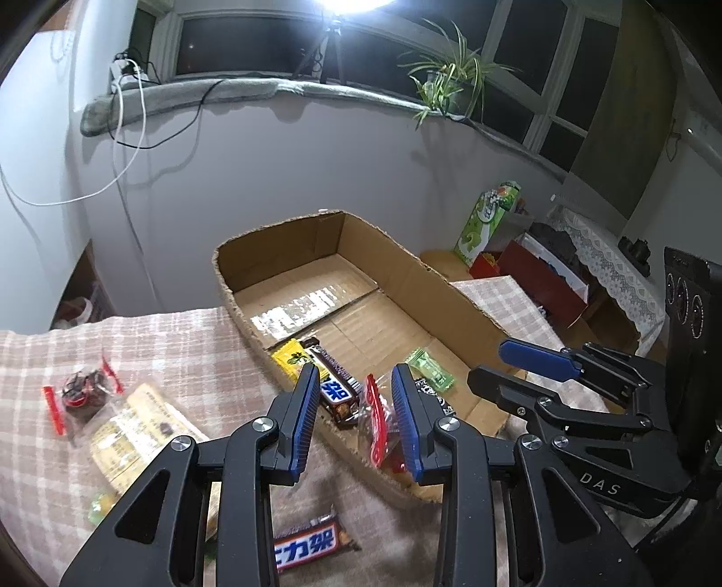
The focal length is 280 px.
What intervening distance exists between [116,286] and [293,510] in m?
0.741

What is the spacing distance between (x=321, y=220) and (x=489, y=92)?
1682 millimetres

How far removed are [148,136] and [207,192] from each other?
0.190 metres

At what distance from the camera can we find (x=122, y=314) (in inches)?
23.74

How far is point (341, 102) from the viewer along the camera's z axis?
46.0 cm

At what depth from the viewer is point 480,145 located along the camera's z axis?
0.632 metres

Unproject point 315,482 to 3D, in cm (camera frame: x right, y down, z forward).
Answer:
(-2.9, 12.7, 16.3)

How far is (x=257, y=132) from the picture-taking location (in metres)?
0.452

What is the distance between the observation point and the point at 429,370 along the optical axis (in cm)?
23.8

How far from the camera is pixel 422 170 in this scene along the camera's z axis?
645 mm

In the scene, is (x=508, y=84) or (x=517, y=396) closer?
(x=517, y=396)

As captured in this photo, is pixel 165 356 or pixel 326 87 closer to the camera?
pixel 165 356

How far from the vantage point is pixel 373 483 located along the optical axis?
0.498 ft

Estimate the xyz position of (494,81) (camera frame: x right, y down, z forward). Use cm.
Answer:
(82.1, -129.2, 110.1)

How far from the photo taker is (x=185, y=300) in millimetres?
667

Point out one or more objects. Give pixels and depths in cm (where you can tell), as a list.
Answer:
- green carton (488,216): 76.5 cm
- red-edged clear packet (377,420)
- cloth (189,342): 21.3 cm
- red-ended packet (83,393)
- green candy (97,505)
- pale yellow packet (131,433)

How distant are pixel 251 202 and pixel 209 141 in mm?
172

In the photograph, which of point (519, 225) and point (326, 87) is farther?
point (519, 225)
